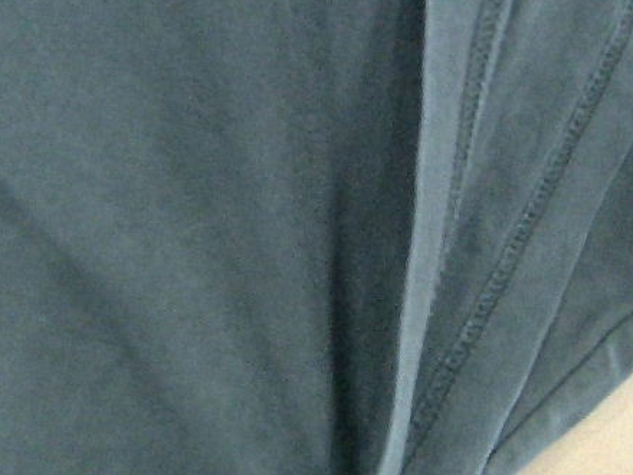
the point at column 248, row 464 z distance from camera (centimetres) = 16.1
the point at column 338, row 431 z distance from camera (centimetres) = 16.5
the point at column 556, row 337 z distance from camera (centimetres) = 17.9
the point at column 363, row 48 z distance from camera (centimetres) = 17.1
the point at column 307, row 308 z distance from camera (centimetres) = 16.8
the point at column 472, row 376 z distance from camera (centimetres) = 17.2
